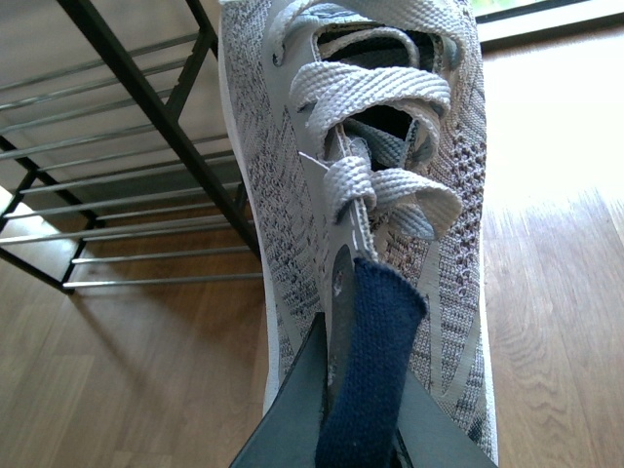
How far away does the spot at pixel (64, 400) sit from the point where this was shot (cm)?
70.2 cm.
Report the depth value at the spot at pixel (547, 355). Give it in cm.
50.6 cm.
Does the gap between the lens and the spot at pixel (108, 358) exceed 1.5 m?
No.
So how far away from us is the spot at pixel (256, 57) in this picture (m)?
0.125 m.
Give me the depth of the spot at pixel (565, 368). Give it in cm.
49.2 cm.
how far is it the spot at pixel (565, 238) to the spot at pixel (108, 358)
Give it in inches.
32.1 in.
